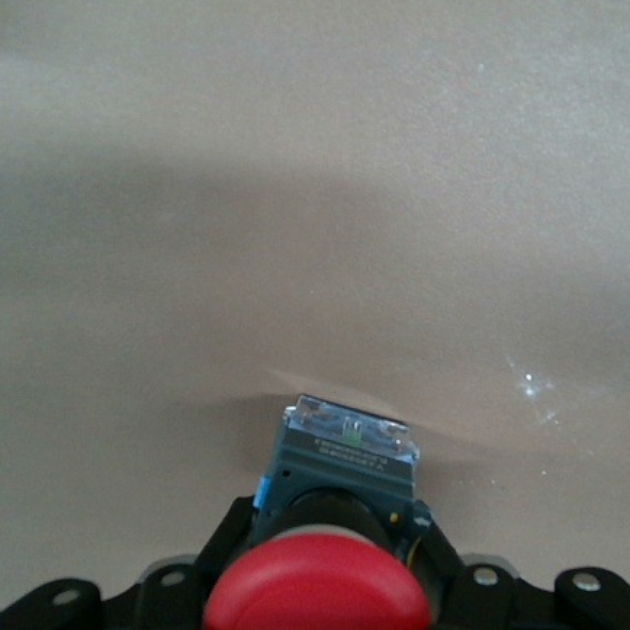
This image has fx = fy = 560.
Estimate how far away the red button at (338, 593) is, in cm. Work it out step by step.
Physical size: about 3.5 cm
Edges: (211, 593), (423, 593)
Size in the image = 423 - 211 = 212 px
Distance from the camera = focal length * physical size / size in the image = 560 * 3.5 / 212 = 9.2 cm
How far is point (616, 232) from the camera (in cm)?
15.3
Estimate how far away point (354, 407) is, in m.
0.16
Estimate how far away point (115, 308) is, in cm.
14.9
